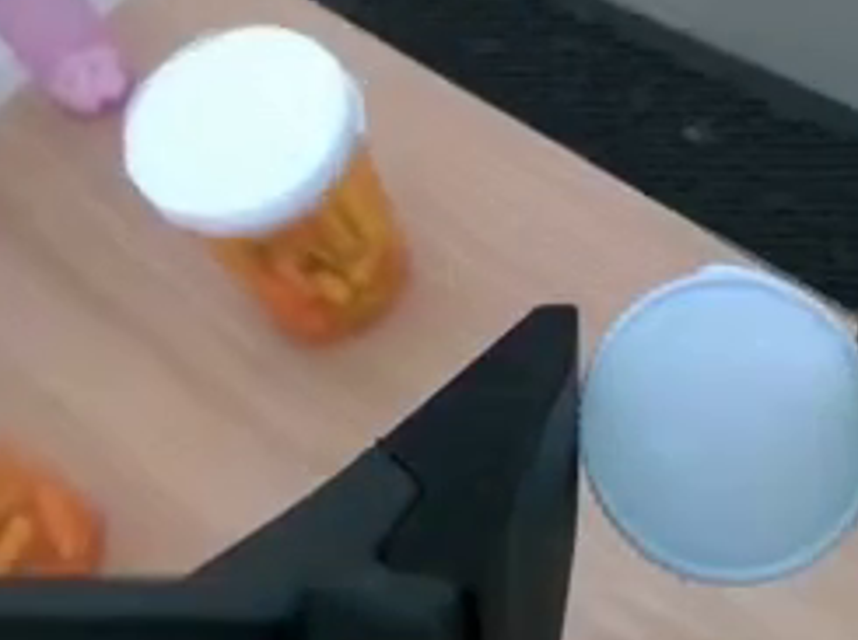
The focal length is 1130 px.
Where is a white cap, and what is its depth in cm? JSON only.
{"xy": [730, 424], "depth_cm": 9.3}
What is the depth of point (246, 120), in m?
0.22
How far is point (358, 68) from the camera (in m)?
0.31
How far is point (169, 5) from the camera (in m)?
0.32
